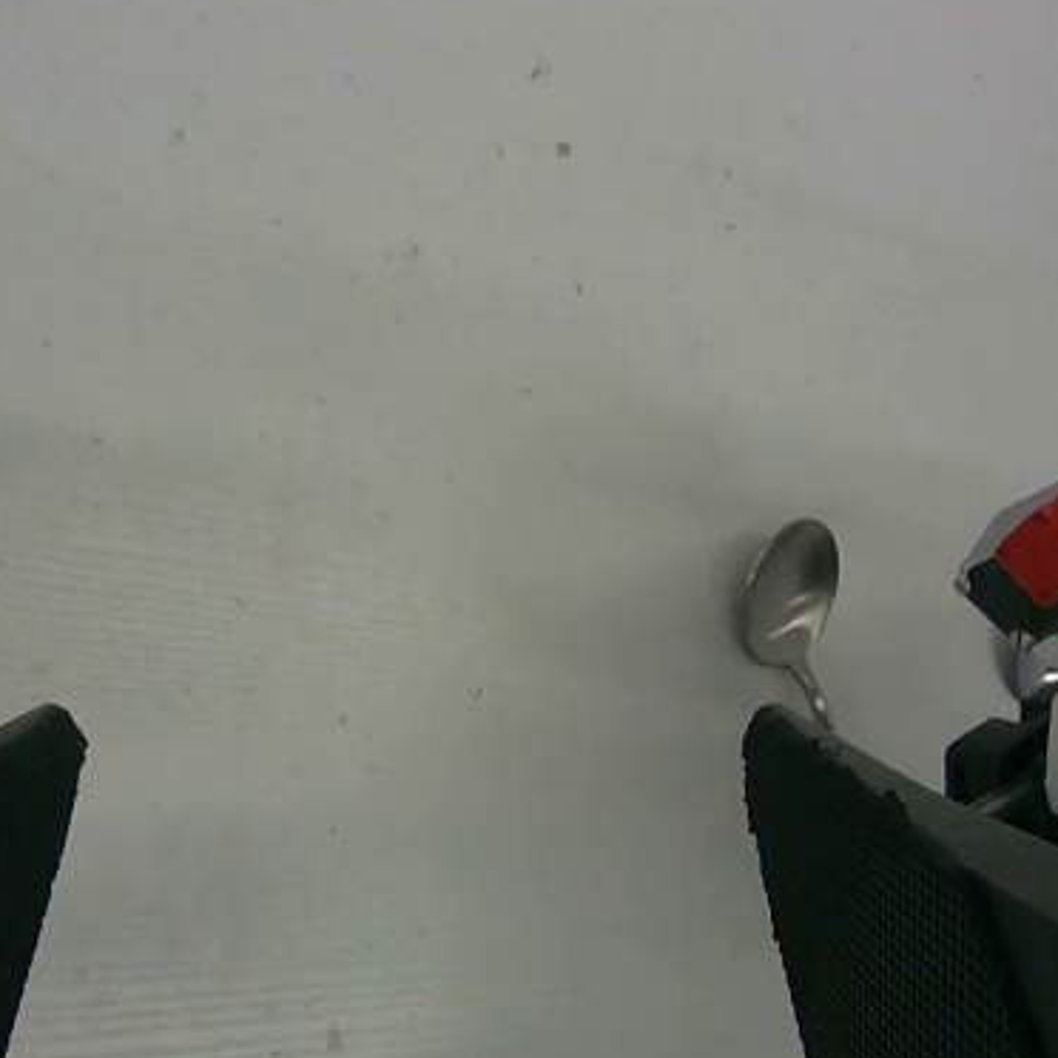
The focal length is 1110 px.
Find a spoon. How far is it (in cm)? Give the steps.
Location: (792, 584)
Endpoints: (740, 621), (822, 624)
Span in the image = sqrt((822 - 740)^2 + (624 - 621)^2) = 82 px
Real span ≈ 2.8 cm
Depth = focal length * real span / span in the image = 1110 * 2.8 / 82 = 37.9 cm
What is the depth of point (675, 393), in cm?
37.7
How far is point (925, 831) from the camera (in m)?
0.101
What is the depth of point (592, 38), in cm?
37.6
